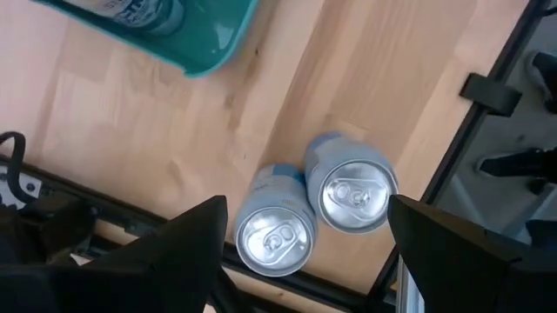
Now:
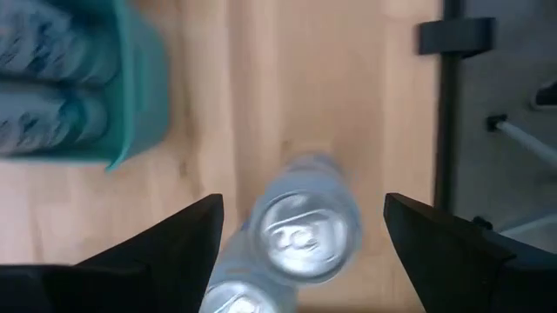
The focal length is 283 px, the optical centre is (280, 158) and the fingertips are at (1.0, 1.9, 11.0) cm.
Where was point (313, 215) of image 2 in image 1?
[372, 183]
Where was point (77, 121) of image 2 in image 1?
[162, 13]
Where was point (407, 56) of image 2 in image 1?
[452, 92]
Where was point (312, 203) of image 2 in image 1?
[376, 175]
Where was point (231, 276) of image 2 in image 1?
[285, 205]
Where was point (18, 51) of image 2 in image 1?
out of view
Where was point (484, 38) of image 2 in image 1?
[508, 106]
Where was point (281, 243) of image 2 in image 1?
[339, 194]
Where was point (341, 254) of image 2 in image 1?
[375, 219]
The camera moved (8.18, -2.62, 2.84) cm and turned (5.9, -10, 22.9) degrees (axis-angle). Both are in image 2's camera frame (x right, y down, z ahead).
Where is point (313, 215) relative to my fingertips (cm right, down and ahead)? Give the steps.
In image 1: (372, 183)
Lens distortion: small
Corrected for the turn = (372, 183) rotated by (-5.9, 10, -22.9) degrees = (439, 163)
Parallax in x = 439 - 313 = 126 px
Pixels from centre = 439 - 280 = 159 px
Depth = (focal length * move right - pixels from centre * move ahead) / parallax = (283 * 8.18 - 159 * 2.84) / 126 = (2314.94 - 451.56) / 126 = 1863.38 / 126 = 14.8 cm
Right of the camera = (x - centre x) * depth / focal length = (313 - 280) * 14.8 / 283 = 1.7 cm
Down from the camera = (y - centre y) * depth / focal length = (215 - 158) * 14.8 / 283 = 3.0 cm
Offset = (right, down, depth) - fingertips = (1.7, 3.0, 14.8) - (1.0, 1.9, 11.0) = (0.7, 1.1, 3.8) cm
Between the fingers? no
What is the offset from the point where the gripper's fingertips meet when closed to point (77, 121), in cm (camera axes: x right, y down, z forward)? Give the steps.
In image 1: (162, 13)
Lens distortion: small
Corrected for the turn = (162, 13) rotated by (-5.9, 10, -22.9) degrees = (183, 97)
Parallax in x = 183 - 77 = 106 px
Pixels from centre = 183 - 280 = -97 px
Depth = (focal length * move right - pixels from centre * move ahead) / parallax = (283 * 8.18 - (-97) * 2.84) / 106 = (2314.94 - (-275.48)) / 106 = 2590.42 / 106 = 24.4 cm
Right of the camera: about -17.9 cm
Down from the camera: about -3.3 cm
Offset = (right, down, depth) - fingertips = (-17.9, -3.3, 24.4) - (1.0, 1.9, 11.0) = (-18.9, -5.2, 13.4) cm
Between the fingers? no
